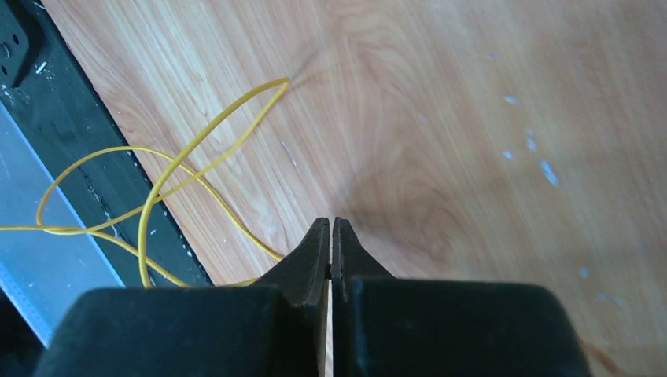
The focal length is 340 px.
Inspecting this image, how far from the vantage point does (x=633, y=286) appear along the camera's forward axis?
10.9cm

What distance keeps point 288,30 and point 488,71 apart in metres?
0.08

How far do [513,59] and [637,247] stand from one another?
0.07 m

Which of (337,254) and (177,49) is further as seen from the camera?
(177,49)

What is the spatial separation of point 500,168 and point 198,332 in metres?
0.11

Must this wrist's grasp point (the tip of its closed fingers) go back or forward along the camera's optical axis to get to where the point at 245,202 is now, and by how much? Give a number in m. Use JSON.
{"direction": "forward", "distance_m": 0.036}

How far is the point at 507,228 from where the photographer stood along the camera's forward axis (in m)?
0.12

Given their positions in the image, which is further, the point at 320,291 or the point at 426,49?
the point at 426,49

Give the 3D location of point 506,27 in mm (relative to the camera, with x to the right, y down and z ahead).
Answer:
(52, -47, 98)

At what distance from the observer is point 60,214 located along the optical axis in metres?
0.31

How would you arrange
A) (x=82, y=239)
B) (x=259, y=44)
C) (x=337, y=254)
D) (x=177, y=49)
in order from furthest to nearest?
1. (x=82, y=239)
2. (x=177, y=49)
3. (x=259, y=44)
4. (x=337, y=254)

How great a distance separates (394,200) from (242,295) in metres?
0.11

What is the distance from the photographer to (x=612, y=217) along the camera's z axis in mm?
104

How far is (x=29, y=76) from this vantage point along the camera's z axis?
0.779ft

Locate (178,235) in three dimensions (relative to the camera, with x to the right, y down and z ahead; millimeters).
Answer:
(-104, 34, 232)

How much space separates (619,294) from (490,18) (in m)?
0.10

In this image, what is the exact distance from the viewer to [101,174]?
0.802 ft

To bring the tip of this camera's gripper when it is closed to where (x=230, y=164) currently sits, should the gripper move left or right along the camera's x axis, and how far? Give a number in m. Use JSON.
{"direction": "left", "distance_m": 0.047}

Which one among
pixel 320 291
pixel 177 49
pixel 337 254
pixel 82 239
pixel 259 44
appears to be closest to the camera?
pixel 320 291

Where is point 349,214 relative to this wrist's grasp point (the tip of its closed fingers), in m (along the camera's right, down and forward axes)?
(0.015, -0.006, 0.004)

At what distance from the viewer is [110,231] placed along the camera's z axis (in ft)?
0.88

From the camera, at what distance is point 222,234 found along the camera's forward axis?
8.16 inches

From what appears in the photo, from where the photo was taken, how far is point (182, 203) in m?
0.21

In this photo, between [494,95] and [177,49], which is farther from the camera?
[177,49]

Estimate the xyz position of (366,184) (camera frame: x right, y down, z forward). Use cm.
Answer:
(1.6, -0.1, 14.3)

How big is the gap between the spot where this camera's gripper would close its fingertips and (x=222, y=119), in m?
0.06

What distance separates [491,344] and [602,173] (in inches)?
3.91
